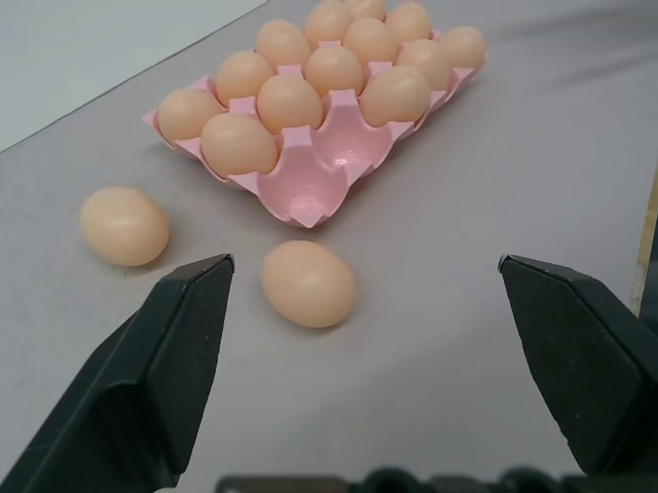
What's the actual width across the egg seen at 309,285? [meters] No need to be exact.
0.05 meters
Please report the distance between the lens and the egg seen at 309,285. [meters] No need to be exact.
0.18 meters
